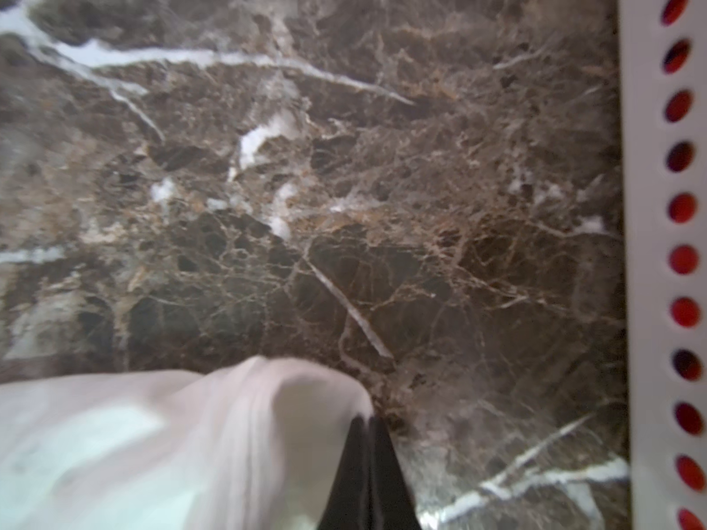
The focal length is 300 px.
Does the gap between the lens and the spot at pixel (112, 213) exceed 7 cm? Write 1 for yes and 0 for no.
1

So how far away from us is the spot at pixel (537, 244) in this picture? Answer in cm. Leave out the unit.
11.0

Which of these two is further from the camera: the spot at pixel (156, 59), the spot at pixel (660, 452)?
spot at pixel (156, 59)

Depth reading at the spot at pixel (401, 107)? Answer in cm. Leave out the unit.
11.2

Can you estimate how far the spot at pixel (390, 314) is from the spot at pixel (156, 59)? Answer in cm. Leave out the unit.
12.4

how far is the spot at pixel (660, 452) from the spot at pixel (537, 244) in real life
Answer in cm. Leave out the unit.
7.2

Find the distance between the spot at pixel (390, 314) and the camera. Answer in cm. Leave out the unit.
10.9

